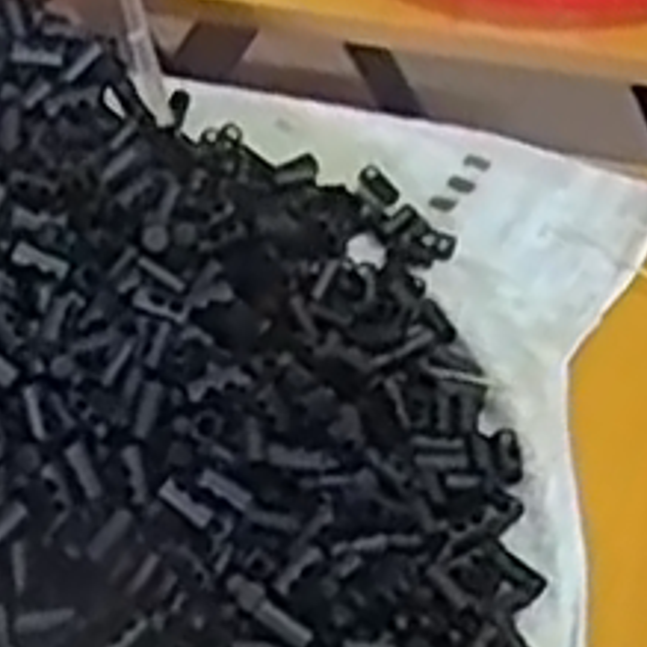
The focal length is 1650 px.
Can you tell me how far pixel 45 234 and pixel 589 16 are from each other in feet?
1.079

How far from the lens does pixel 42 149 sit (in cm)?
56.9

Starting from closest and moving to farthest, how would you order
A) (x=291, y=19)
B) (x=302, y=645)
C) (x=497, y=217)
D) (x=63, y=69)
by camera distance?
(x=302, y=645), (x=63, y=69), (x=497, y=217), (x=291, y=19)

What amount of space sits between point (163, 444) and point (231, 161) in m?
0.160

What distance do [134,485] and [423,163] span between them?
23.0cm

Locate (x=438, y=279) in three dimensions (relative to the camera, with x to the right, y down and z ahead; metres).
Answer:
(0.044, -0.017, 0.626)

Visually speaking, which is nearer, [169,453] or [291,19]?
[169,453]

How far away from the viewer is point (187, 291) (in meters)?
0.546

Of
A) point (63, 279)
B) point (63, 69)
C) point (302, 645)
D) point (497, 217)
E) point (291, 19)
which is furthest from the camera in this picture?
point (291, 19)

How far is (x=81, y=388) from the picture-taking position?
20.37 inches

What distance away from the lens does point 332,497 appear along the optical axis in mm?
507

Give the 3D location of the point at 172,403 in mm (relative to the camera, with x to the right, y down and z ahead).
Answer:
(-47, 25, 514)

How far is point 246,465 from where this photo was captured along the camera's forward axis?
1.677 ft

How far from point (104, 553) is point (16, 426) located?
0.047 metres

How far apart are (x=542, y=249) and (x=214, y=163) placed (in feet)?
0.435

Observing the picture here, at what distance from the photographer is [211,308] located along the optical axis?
546 millimetres

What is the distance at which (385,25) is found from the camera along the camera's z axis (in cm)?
79.1

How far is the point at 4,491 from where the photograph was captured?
50.7 centimetres

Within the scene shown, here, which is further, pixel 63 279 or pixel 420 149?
pixel 420 149

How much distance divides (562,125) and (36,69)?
0.590m

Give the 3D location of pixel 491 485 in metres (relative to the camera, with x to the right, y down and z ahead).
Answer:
(0.056, 0.054, 0.543)

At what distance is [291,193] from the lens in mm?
650

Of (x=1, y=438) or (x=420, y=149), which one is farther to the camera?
(x=420, y=149)
